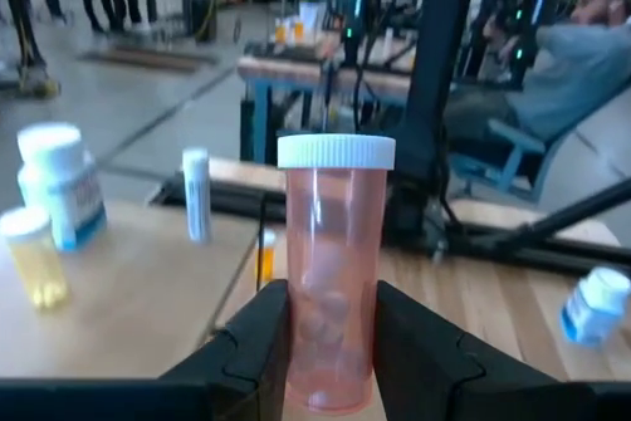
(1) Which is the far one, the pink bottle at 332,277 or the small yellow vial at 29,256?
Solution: small yellow vial
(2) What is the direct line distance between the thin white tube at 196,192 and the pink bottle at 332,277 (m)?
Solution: 0.24
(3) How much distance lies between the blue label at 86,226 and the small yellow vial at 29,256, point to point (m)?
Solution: 0.07
